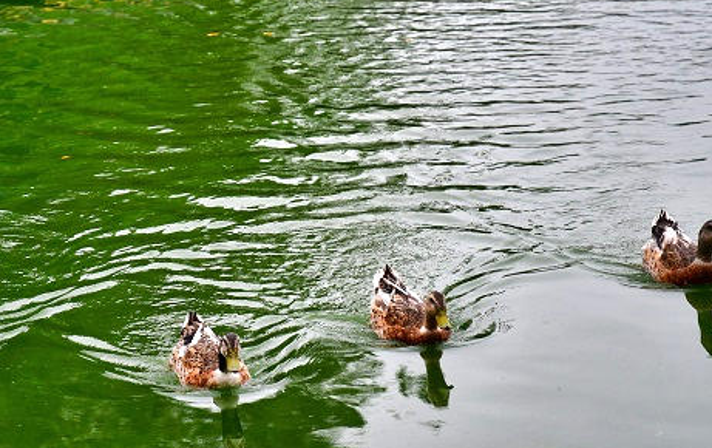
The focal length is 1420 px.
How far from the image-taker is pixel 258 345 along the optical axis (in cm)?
911

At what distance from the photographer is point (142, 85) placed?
14.6 m

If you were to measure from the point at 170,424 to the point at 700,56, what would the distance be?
345 inches

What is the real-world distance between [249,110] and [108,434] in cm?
617

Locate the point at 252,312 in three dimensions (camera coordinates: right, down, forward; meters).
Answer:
(-0.69, 0.60, 9.53)

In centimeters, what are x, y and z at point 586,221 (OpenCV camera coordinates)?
(177, -2, 1102)

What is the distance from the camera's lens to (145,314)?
956 cm

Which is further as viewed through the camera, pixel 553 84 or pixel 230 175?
pixel 553 84

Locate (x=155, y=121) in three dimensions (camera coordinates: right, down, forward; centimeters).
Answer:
(-191, -98, 1354)

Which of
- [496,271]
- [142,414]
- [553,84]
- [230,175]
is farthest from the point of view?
[553,84]

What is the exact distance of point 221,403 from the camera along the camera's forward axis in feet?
27.7

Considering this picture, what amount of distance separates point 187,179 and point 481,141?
2699 mm

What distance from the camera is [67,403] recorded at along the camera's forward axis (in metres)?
8.47

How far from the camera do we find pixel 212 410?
27.5ft

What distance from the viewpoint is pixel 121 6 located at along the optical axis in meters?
17.9

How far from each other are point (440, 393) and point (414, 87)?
20.7ft

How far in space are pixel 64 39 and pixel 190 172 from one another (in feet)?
16.2

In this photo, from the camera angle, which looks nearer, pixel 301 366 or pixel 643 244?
pixel 301 366

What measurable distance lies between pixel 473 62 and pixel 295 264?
18.2ft

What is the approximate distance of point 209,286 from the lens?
32.7 ft

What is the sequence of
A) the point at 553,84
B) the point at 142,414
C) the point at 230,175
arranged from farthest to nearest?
the point at 553,84 > the point at 230,175 > the point at 142,414

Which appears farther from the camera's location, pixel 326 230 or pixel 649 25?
pixel 649 25

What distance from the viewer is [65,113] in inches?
544
